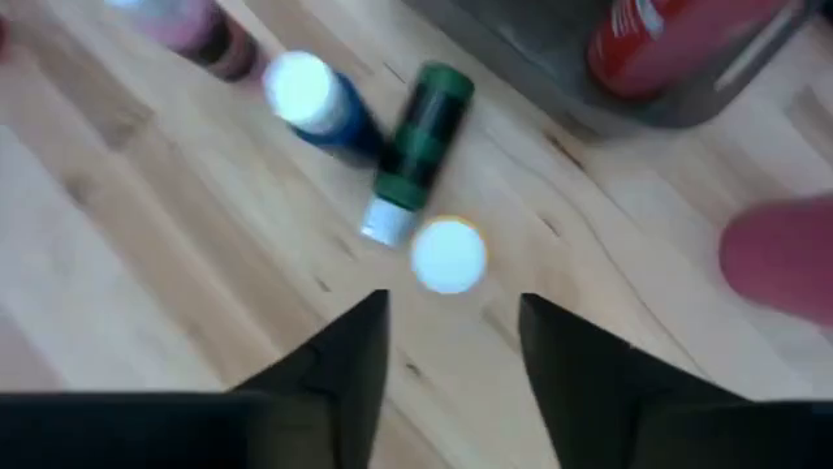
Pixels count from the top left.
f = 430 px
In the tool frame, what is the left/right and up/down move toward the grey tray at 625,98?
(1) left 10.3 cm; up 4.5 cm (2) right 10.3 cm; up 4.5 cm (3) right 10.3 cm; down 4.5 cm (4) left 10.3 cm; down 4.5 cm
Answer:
2
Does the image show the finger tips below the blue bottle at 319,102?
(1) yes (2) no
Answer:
1
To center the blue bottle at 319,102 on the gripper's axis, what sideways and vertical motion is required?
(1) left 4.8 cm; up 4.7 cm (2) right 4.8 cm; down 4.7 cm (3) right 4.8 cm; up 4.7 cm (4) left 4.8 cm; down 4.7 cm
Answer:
1
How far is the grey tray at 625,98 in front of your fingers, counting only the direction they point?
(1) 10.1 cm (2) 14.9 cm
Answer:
2
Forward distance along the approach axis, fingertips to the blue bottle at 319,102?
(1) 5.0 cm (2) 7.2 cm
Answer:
2
